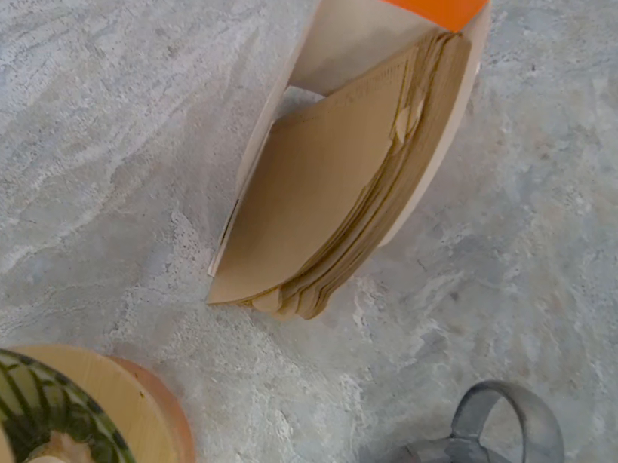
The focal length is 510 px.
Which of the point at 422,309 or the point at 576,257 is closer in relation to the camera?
the point at 422,309

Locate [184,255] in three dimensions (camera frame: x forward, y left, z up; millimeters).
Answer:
(278, 72, -13)

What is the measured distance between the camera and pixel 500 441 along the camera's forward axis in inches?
11.16

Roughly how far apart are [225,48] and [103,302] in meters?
0.156

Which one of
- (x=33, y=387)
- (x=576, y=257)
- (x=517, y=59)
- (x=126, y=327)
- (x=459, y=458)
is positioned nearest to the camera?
(x=33, y=387)

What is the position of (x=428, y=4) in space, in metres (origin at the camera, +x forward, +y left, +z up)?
(0.209, -0.041, 0.077)

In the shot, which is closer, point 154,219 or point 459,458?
point 459,458

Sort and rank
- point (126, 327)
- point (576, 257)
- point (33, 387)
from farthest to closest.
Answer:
point (576, 257) > point (126, 327) > point (33, 387)

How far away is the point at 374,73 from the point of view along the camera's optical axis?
9.14 inches

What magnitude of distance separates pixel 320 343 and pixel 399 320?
46 mm

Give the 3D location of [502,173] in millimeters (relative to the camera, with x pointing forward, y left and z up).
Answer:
(320, -108, 28)

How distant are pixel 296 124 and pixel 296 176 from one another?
0.032m

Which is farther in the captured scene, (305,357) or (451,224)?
(451,224)

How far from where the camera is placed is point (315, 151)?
10.13 inches

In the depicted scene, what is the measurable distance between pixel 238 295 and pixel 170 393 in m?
0.063

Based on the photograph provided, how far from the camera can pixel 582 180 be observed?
1.072ft

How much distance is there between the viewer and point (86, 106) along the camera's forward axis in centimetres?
28.9

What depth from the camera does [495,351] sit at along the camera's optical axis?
0.295m

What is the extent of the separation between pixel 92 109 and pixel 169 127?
0.046 metres

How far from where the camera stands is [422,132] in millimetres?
212

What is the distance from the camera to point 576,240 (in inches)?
12.51

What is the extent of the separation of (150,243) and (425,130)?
0.506ft

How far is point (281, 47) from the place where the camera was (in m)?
0.316
